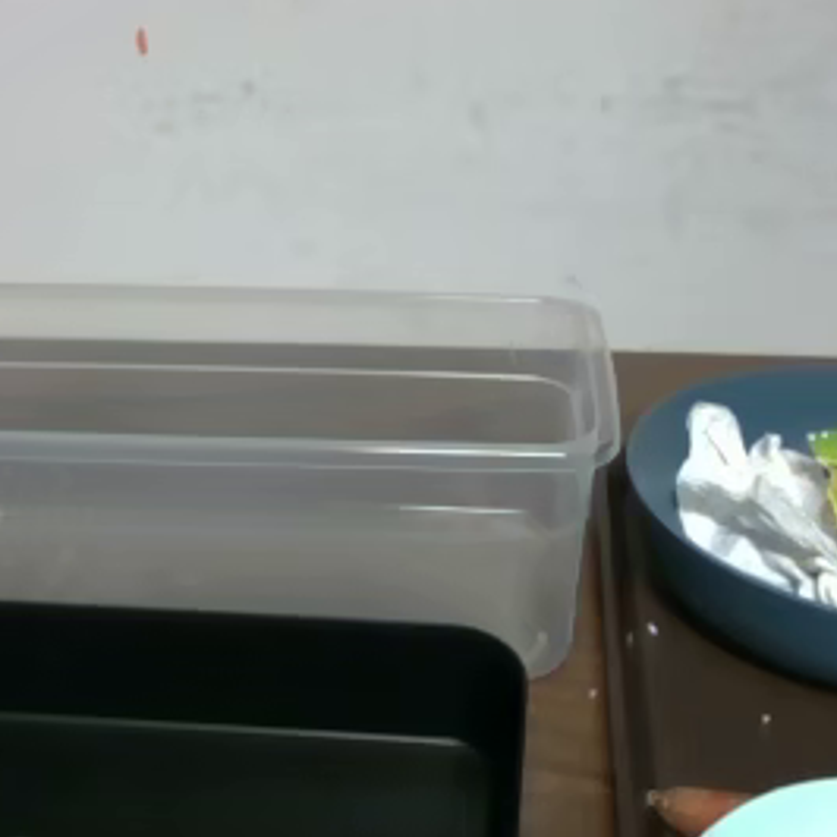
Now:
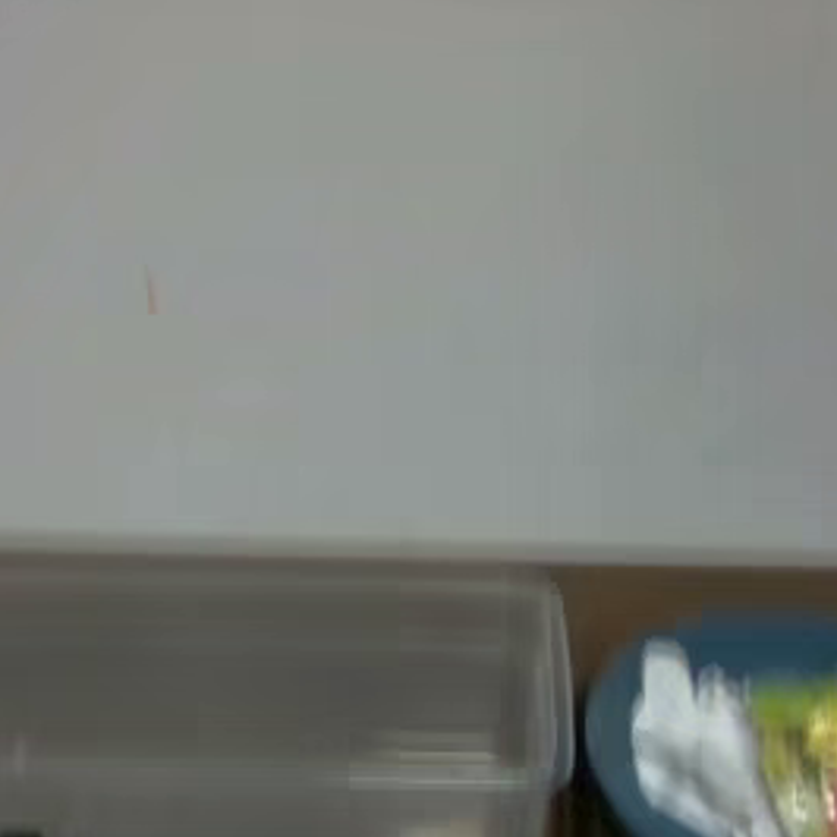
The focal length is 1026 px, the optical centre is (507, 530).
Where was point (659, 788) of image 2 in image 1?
[710, 535]
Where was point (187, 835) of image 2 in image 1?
[174, 526]
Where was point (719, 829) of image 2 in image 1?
[778, 568]
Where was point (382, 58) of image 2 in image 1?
out of view
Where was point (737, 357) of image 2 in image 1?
[793, 107]
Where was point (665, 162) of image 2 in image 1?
out of view
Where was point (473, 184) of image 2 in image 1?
out of view
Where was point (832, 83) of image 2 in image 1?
out of view
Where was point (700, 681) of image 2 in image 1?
[752, 437]
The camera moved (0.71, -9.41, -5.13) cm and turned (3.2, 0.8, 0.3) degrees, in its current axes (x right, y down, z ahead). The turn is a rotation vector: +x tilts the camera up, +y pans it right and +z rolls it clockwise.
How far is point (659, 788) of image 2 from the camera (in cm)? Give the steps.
In image 1: (710, 535)
Lens distortion: small
Corrected for the turn = (710, 535) rotated by (-3.2, -0.8, -0.3) degrees = (696, 591)
Disparity in y = 591 - 788 = -197 px
Pixels from centre = 591 - 530 = 61 px
Depth = (focal length × move down - pixels from centre × move ahead) / disparity = (1026 × (-9.41) - 61 × (-5.13)) / (-197) = (-9654.66 - (-312.93)) / (-197) = -9341.73 / (-197) = 47.4 cm
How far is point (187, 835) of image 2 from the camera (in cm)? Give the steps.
In image 1: (174, 526)
Lens distortion: small
Corrected for the turn = (174, 526) rotated by (-3.2, -0.8, -0.3) degrees = (158, 585)
Disparity in y = 585 - 835 = -250 px
Pixels from centre = 585 - 530 = 55 px
Depth = (focal length × move down - pixels from centre × move ahead) / disparity = (1026 × (-9.41) - 55 × (-5.13)) / (-250) = (-9654.66 - (-282.15)) / (-250) = -9372.51 / (-250) = 37.5 cm
